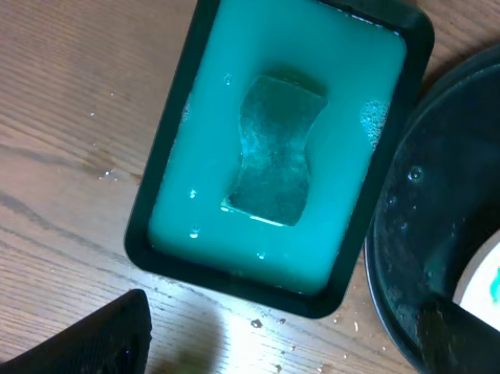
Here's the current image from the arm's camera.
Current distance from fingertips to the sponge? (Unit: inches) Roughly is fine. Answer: 8
